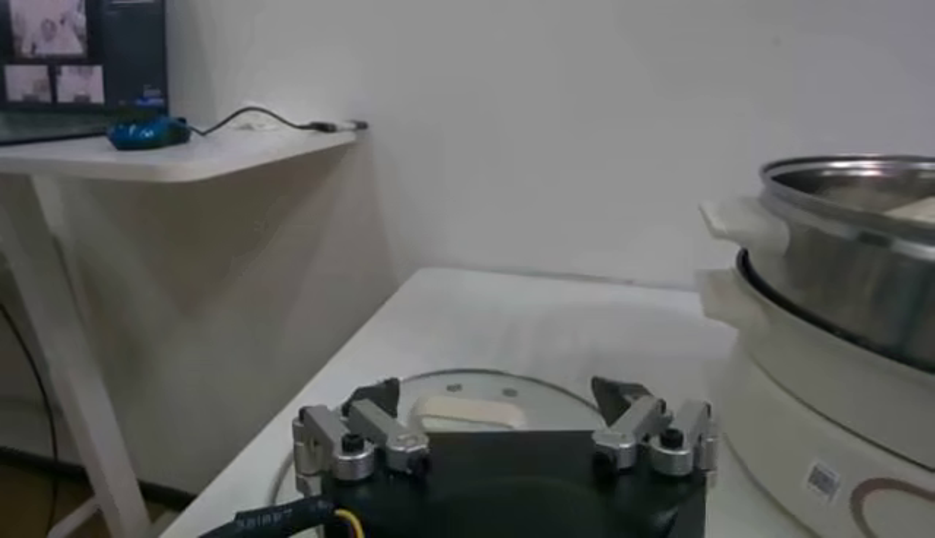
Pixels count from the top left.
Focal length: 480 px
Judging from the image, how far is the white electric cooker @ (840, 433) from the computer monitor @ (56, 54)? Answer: Around 1150 mm.
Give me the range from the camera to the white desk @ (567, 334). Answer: Around 574 mm.
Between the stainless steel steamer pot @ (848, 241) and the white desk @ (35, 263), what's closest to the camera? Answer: The stainless steel steamer pot.
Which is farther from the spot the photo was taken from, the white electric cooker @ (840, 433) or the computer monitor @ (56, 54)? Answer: The computer monitor.
